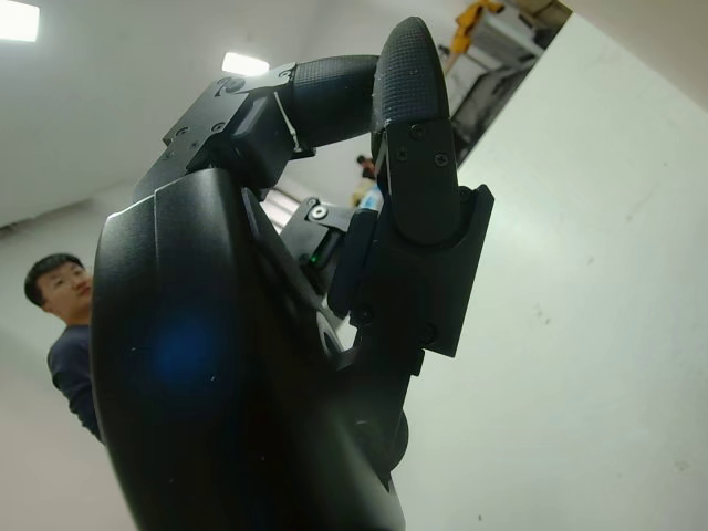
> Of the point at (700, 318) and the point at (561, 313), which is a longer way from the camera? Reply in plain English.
The point at (561, 313).
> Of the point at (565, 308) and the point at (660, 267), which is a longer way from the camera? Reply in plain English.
The point at (565, 308).
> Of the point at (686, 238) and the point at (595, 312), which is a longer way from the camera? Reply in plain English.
The point at (595, 312).
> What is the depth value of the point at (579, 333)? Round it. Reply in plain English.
Maybe 7in.
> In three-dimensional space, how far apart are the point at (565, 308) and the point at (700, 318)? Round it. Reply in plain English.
It's about 3in.
